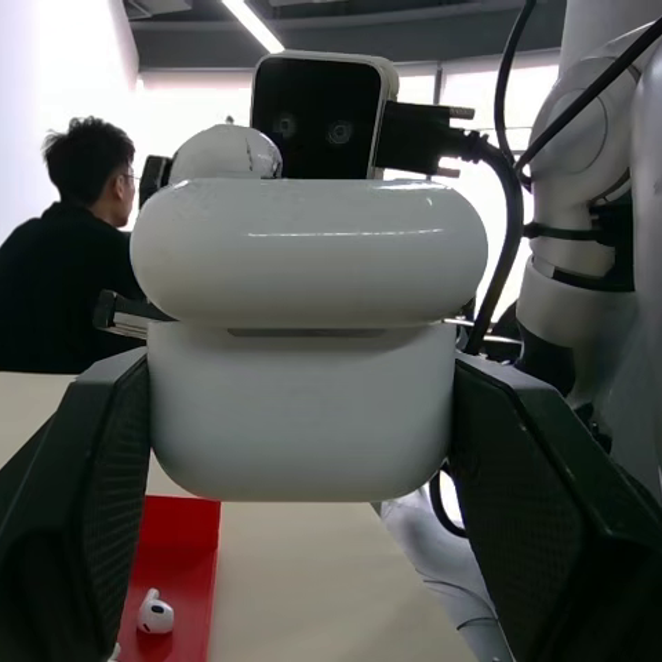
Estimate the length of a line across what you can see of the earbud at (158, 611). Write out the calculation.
Physical span ≈ 1.8 cm
Edges: (139, 610), (173, 613)
Span in the image = √((173 - 139)² + (613 - 610)²) = 34 px
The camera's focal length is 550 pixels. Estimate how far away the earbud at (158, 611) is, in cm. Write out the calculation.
Distance = focal length · physical span / span in the image = 550 · 1.8 / 34 = 29.1 cm
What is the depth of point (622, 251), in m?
0.278
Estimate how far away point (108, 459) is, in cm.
7.0
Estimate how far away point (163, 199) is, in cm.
7.8
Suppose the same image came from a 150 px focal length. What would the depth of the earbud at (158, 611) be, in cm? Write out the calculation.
Distance = focal length · physical span / span in the image = 150 · 1.8 / 34 = 7.9 cm
